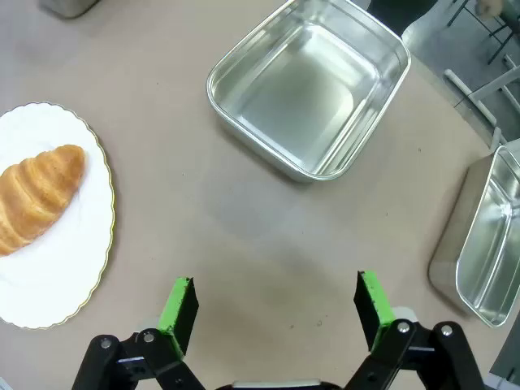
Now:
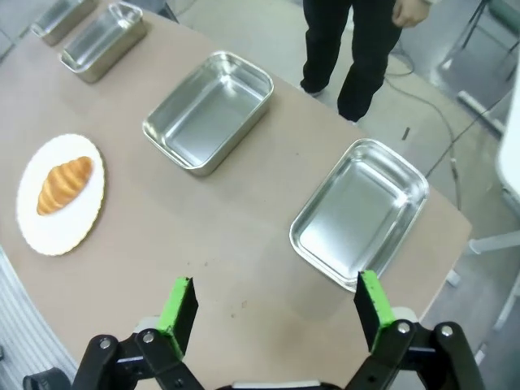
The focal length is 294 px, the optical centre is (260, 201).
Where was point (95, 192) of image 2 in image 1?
[96, 212]
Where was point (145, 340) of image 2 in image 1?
on the gripper
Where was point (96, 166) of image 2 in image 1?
[92, 164]
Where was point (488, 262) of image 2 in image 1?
hidden
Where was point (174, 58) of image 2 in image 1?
out of view
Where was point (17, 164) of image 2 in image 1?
out of view
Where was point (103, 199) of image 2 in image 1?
[112, 225]
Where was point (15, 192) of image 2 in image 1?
out of view
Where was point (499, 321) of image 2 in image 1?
hidden
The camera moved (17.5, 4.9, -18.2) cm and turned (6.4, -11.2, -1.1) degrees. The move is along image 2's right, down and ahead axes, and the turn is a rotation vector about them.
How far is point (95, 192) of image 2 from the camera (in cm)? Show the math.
Same point in image 1: (96, 212)
Lens distortion: too large to triangulate
Depth ≈ 42.7 cm
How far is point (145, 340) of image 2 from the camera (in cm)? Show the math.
Same point in image 1: it moves with the camera, so can't triangulate
Depth ≈ 9.0 cm
